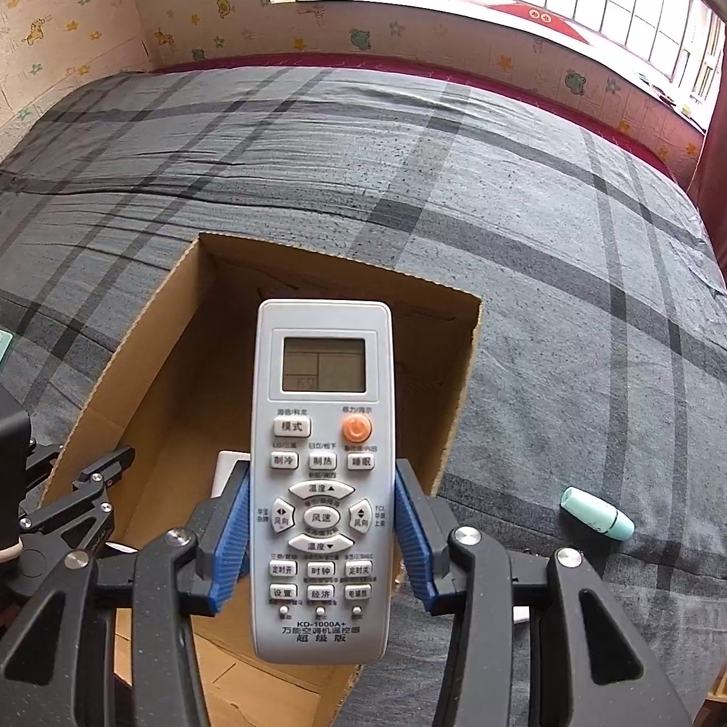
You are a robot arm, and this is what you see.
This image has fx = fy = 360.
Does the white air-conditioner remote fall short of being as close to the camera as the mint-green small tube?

No.

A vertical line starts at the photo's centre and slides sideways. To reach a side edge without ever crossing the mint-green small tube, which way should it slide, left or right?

Left.

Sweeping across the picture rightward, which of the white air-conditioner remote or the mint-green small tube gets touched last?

The mint-green small tube.

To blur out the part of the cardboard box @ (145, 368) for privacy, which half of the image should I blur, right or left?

Left.

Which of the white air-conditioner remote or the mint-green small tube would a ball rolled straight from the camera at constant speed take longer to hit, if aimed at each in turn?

The mint-green small tube.

